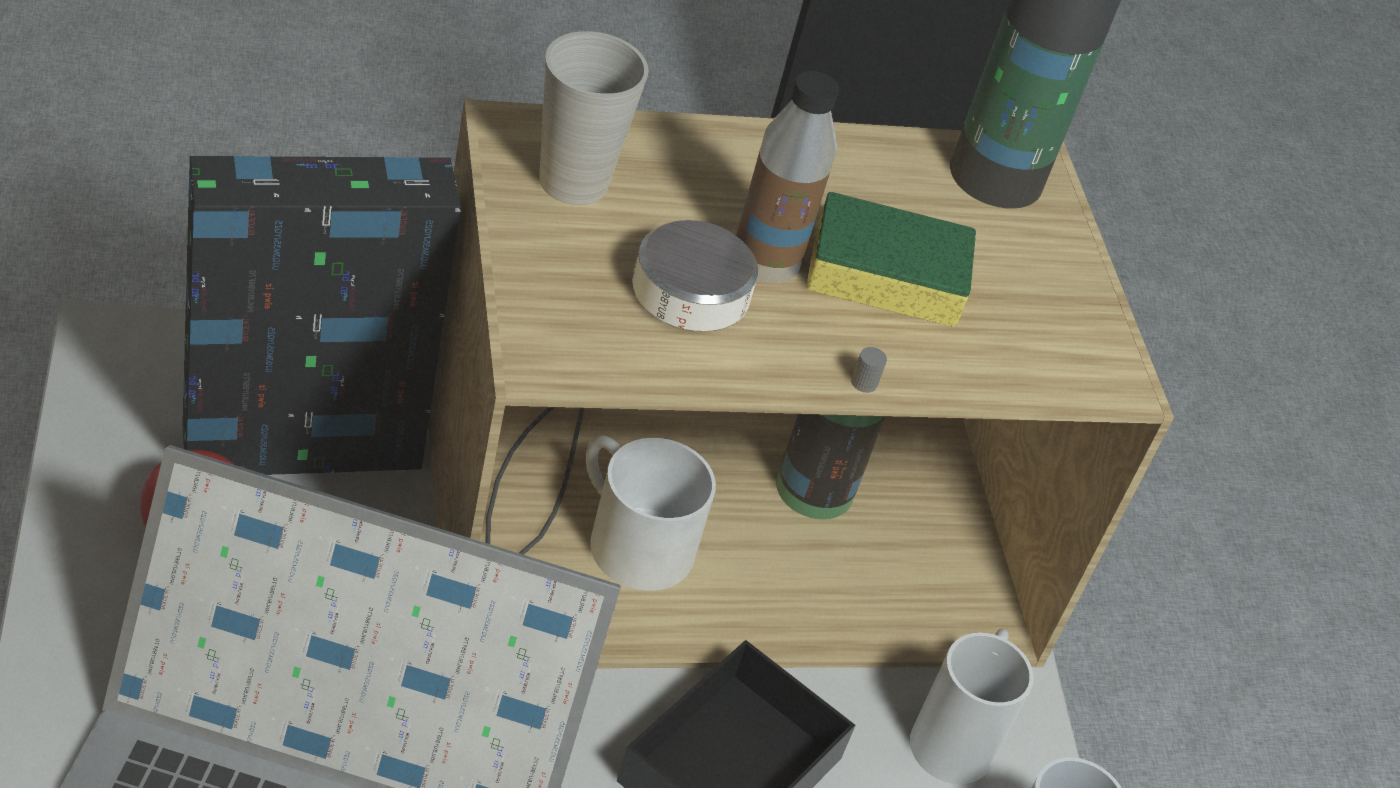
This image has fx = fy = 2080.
Question: please estimate depth for the bottle seen at <790, 179>
(Unit: m)
Answer: 1.43 m

Question: Where along the depth axis is the sponge seen at <892, 259>, counting from the camera, in m?
Answer: 1.49 m

Question: Quick check: how far is the can seen at <694, 275> from the mug seen at <653, 491>, in m?
Answer: 0.31 m

Question: how far away is the mug seen at <653, 491> from the camera in this shot
(Unit: m)
Answer: 1.70 m

Question: Would you say the can seen at <694, 275> sits under 2.9 m away from the camera? Answer yes or no.
Answer: Yes

